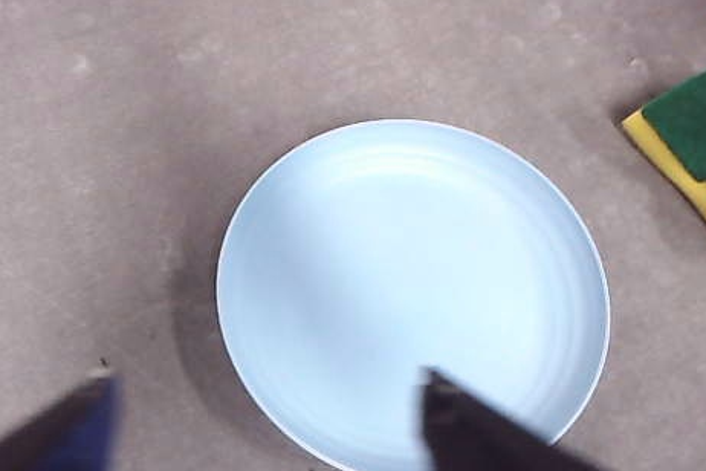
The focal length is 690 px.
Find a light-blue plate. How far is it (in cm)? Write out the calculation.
Location: (401, 246)
Edges: (234, 363), (588, 232)
Size in pixels = sqrt((588 - 234)**2 + (363 - 232)**2) = 377 px
Physical size ~ 20.0 cm
Depth = focal length * physical size / size in pixels = 690 * 20.0 / 377 = 36.6 cm
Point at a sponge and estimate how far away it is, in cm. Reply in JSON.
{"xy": [689, 129], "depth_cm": 38.7}
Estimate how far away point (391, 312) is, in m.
0.378
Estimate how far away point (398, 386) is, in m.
0.362
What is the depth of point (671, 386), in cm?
36.5
